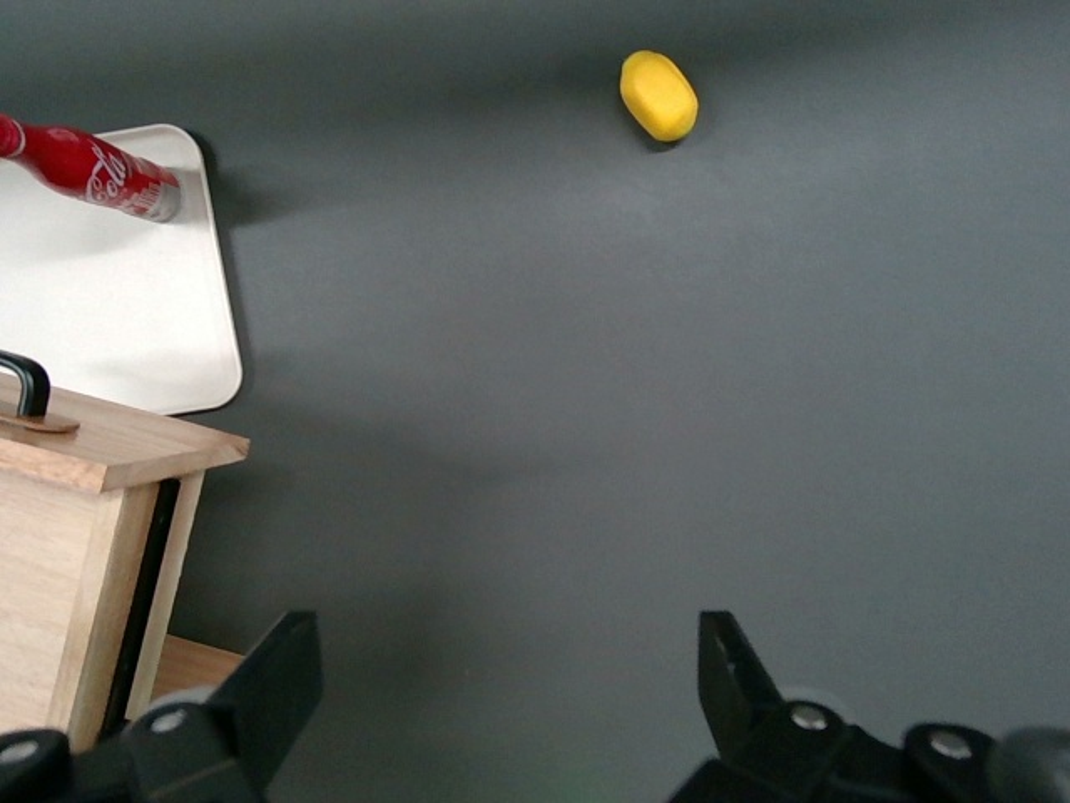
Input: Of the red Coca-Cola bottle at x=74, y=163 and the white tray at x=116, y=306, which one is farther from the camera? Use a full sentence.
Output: From the camera's viewpoint, the farther of the white tray at x=116, y=306 and the red Coca-Cola bottle at x=74, y=163 is the white tray.
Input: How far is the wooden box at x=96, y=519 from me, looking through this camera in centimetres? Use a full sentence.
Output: The z-distance from the camera to the wooden box at x=96, y=519 is 32.6 cm.
